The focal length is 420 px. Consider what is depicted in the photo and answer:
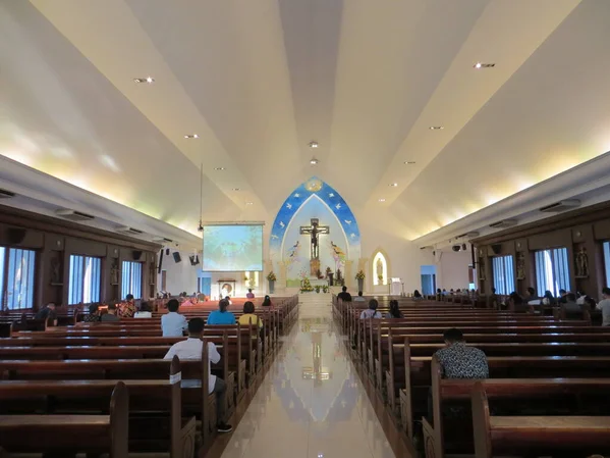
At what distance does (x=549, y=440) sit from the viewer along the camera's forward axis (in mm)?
1537

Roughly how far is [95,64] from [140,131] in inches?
80.7

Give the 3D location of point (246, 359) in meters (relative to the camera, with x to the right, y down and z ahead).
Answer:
(-0.70, 1.56, 5.08)

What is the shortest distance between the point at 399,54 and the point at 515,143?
2.97 m

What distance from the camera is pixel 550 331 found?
450 cm

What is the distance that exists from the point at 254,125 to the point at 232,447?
7072mm

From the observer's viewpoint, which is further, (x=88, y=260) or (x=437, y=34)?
(x=88, y=260)

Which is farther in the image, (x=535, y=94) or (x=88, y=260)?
(x=88, y=260)

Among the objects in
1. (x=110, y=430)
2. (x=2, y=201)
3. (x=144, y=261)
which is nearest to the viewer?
(x=110, y=430)

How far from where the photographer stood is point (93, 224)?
33.3ft

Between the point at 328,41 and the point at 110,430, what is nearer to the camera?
the point at 110,430

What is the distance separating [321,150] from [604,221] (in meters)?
8.03

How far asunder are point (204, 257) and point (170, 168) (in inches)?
115

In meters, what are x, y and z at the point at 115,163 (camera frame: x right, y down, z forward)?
(-3.71, -1.28, 8.30)

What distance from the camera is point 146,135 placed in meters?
7.91

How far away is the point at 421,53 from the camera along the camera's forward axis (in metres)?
6.13

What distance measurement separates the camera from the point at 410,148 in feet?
33.1

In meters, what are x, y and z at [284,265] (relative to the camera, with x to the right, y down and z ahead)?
(-0.99, 1.78, 20.50)

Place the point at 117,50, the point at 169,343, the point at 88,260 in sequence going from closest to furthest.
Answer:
the point at 169,343 → the point at 117,50 → the point at 88,260

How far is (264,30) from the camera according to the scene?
6067 mm

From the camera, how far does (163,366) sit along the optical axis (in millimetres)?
2868

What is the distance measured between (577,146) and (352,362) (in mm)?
5009

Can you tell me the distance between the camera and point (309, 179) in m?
19.2
